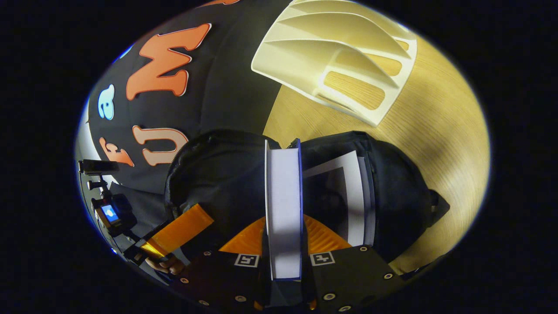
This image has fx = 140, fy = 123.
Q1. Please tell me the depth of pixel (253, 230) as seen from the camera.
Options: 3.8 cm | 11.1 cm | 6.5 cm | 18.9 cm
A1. 11.1 cm

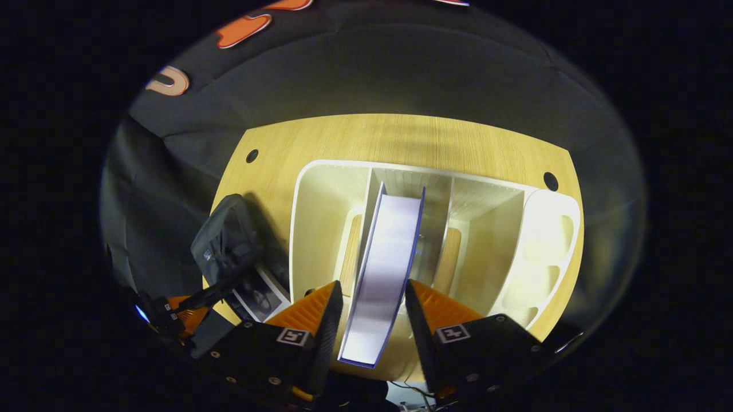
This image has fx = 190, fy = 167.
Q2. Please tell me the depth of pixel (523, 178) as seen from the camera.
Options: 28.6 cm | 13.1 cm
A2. 28.6 cm

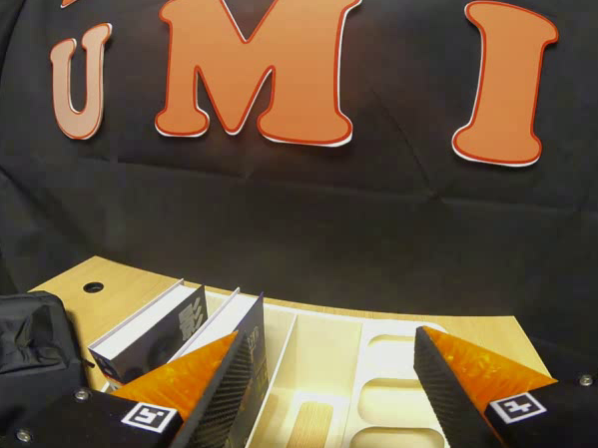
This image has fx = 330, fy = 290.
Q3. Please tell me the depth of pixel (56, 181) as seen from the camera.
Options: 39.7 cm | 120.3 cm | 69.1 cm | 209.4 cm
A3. 69.1 cm

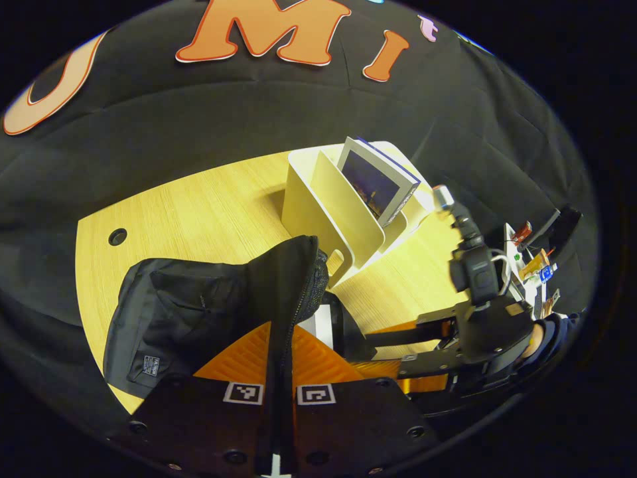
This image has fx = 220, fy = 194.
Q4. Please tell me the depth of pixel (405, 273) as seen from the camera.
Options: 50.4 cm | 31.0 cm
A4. 50.4 cm

